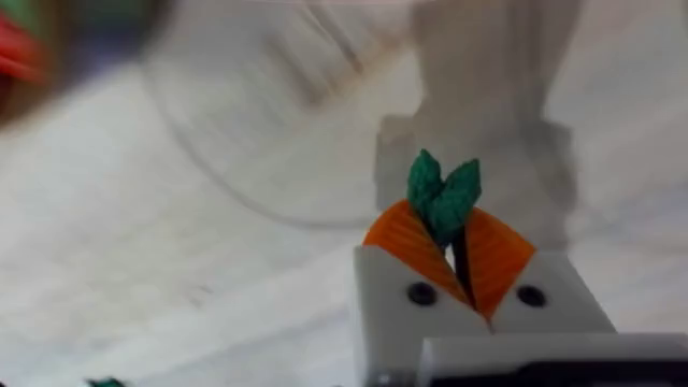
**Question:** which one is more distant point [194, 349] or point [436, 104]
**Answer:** point [194, 349]

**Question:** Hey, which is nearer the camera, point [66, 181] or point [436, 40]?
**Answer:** point [436, 40]

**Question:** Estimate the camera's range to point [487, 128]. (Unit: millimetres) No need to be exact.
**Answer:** 226

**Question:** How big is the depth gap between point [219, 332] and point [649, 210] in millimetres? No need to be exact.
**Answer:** 130

